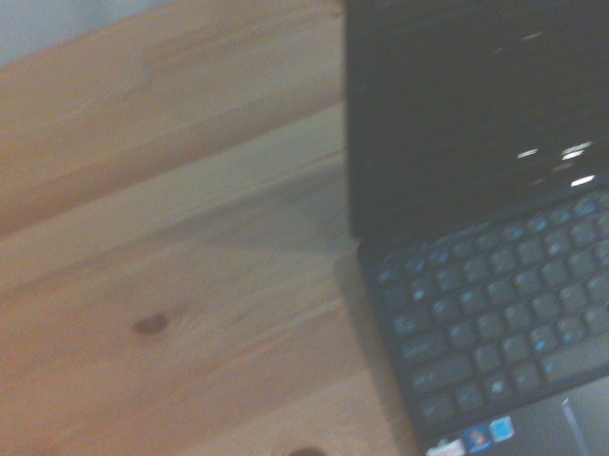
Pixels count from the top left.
Q1. Can you tell how far the spot at pixel (159,372) is from the camera, in mm?
A1. 397 mm

Q2. Please tell me the depth of the spot at pixel (67,336) as seen from the camera. (Unit: mm)
A2. 415 mm

Q3. whats closer to the camera the spot at pixel (358,364) or the spot at pixel (96,163)
A3. the spot at pixel (358,364)

Q4. What's the camera depth reading for the spot at pixel (597,383), in mm?
A4. 353 mm

Q5. How far do you reckon the spot at pixel (366,342) is from the spot at pixel (358,364), in mm?
A5. 16 mm

Q6. Guess how far the spot at pixel (98,328) is from the lens. (Unit: mm)
A6. 416 mm

Q7. How far is the spot at pixel (366,342) from me, looking through this camera, in mm?
A7. 391 mm

